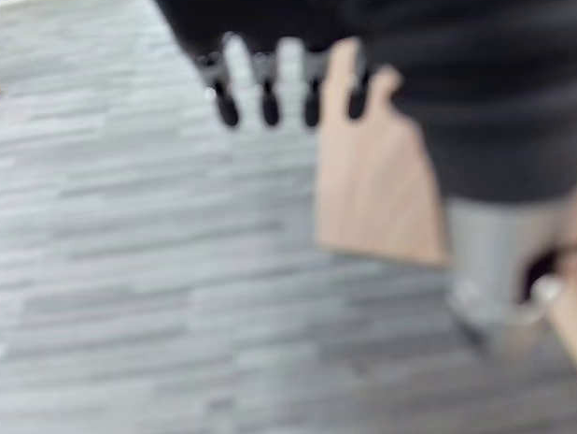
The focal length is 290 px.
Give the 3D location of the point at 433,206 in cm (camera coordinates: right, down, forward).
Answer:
(20.8, -1.5, 41.5)

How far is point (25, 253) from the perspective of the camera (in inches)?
24.70

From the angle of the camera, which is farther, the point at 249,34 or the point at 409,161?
the point at 409,161

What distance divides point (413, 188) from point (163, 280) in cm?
45.9

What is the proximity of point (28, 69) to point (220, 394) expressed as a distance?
167.1 cm

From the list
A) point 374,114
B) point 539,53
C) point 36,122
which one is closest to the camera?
point 539,53

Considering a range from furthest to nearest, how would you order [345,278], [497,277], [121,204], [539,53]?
1. [121,204]
2. [345,278]
3. [497,277]
4. [539,53]

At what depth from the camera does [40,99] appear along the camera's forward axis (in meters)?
1.133

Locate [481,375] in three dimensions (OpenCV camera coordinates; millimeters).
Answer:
(283, 233, 407)

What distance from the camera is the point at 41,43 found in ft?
5.208

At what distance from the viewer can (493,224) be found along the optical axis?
0.360 ft

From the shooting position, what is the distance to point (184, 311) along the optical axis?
0.499m

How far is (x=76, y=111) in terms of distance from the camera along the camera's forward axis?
1046mm

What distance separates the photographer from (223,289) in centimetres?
52.1

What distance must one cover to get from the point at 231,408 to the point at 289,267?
241 millimetres

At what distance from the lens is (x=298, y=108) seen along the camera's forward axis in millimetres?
933

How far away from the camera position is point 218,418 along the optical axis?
0.389 meters

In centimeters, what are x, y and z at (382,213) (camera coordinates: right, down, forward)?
(14.5, -0.5, 44.7)

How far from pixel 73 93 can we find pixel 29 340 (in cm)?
100.7

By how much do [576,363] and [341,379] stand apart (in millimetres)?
350

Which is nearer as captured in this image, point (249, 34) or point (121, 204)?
point (249, 34)

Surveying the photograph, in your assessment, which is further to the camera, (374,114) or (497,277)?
(374,114)

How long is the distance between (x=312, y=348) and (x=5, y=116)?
1325 millimetres
